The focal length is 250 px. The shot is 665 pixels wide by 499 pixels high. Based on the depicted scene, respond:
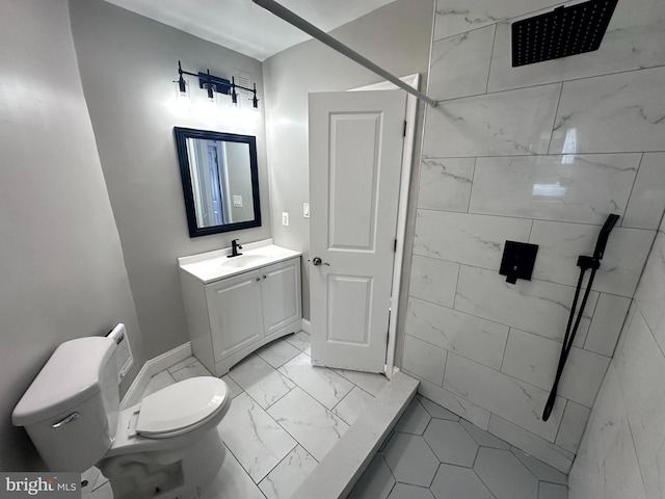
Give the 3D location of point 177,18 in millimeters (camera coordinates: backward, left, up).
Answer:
(-1595, 980, 1458)

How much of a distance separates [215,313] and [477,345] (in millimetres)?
1681

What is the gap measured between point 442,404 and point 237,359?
1505 millimetres

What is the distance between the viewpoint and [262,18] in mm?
1600

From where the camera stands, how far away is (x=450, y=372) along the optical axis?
151 cm

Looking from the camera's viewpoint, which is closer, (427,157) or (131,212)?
(427,157)

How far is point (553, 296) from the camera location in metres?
1.13

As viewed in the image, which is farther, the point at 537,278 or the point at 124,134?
the point at 124,134

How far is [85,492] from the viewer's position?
1.22 metres

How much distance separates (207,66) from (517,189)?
86.2 inches

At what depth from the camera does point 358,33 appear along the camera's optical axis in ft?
5.26

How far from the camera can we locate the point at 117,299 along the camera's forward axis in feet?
5.16

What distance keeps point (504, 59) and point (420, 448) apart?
1.92m

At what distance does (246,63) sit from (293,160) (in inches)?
33.6

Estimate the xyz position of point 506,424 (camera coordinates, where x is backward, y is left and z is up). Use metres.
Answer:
(-1.35, -0.93, -0.94)

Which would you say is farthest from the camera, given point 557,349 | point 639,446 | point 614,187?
point 557,349

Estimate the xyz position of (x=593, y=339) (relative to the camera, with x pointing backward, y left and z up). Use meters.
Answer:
(-1.06, -1.09, -0.38)

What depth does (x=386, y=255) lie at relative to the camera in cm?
169

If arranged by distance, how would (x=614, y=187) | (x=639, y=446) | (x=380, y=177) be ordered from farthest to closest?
(x=380, y=177) → (x=614, y=187) → (x=639, y=446)

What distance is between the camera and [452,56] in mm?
1226

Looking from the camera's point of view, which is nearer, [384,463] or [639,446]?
[639,446]

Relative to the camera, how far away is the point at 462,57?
1196 mm

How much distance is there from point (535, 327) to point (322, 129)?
157 cm
